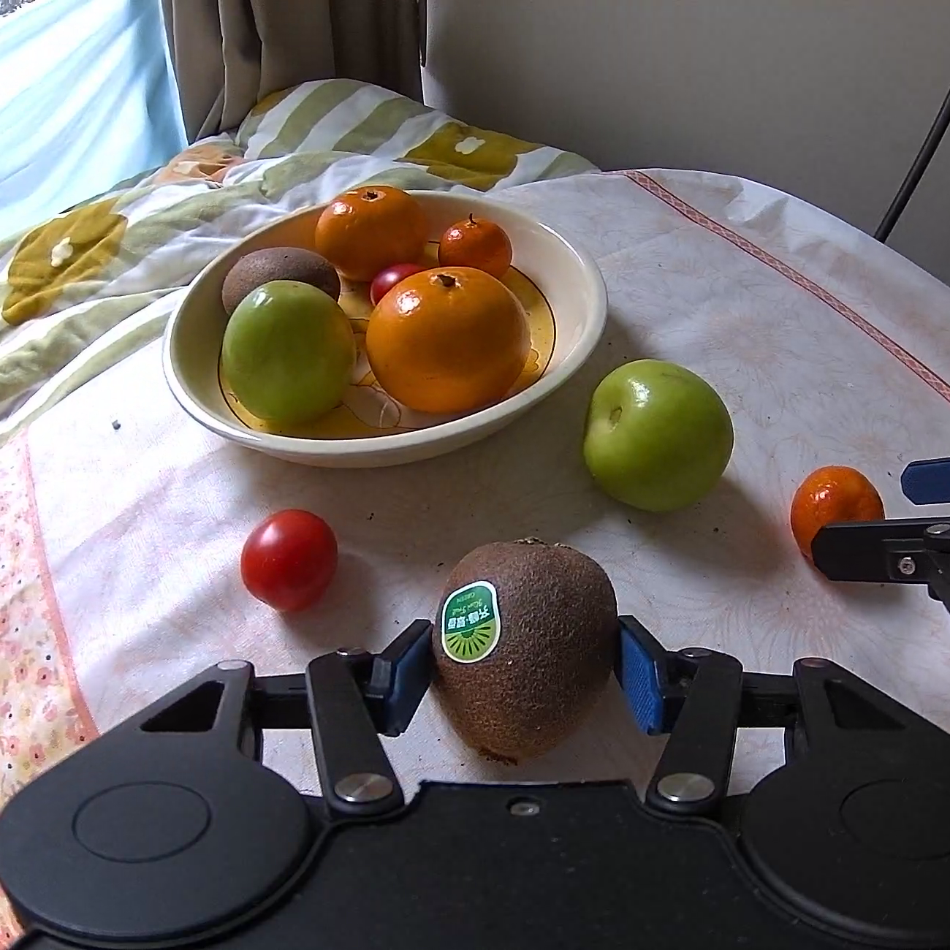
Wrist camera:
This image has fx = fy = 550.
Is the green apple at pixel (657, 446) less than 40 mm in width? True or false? false
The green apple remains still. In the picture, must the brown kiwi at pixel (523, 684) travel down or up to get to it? up
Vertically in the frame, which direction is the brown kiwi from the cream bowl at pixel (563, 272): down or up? down
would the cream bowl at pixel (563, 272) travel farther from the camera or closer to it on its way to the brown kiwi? closer
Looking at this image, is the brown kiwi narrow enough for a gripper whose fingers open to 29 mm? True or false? false
